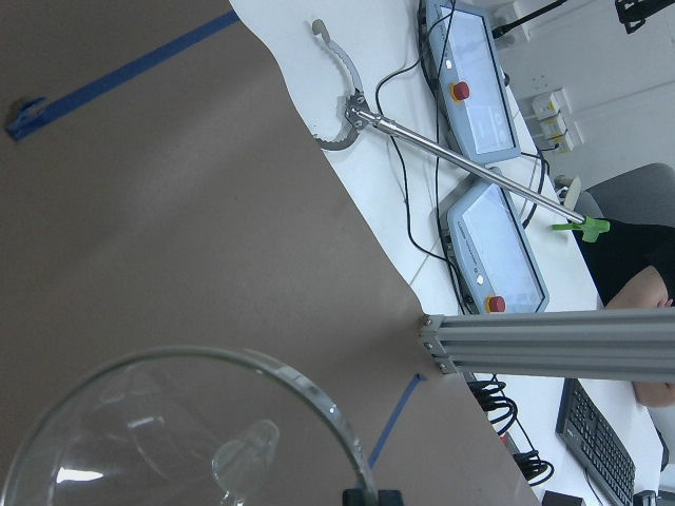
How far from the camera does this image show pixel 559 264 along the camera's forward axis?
42.06 inches

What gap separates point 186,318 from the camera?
1.184 feet

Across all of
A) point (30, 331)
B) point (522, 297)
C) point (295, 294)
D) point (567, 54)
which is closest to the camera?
point (30, 331)

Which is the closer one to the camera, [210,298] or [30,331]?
[30,331]

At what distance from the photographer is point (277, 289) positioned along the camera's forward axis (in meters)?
0.421

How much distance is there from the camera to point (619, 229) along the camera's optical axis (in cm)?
135.9

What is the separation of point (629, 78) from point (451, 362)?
184.5 centimetres

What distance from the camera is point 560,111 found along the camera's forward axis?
6.772 ft

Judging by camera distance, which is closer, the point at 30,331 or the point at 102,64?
the point at 30,331

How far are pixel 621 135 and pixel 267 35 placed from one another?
1.899 metres

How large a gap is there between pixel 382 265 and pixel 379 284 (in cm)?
2.1

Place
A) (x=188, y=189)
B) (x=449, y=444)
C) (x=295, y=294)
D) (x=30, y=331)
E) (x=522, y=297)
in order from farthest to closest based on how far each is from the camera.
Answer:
(x=522, y=297) → (x=449, y=444) → (x=295, y=294) → (x=188, y=189) → (x=30, y=331)

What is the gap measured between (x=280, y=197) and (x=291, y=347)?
0.132 m

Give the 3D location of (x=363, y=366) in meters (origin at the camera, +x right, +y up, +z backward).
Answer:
(0.025, -0.109, -0.480)

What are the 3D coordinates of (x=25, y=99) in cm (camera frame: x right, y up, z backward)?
(-19.6, 9.8, -30.6)

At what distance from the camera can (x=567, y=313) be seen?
1.466 ft

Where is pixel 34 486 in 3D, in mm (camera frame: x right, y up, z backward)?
(-140, -107, -225)

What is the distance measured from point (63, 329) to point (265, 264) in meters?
0.160

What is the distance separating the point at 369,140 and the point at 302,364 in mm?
369

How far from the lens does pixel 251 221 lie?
0.411m

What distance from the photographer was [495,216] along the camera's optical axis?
0.852 metres

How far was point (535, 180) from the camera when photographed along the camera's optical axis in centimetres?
103.4

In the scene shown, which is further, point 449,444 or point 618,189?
point 618,189
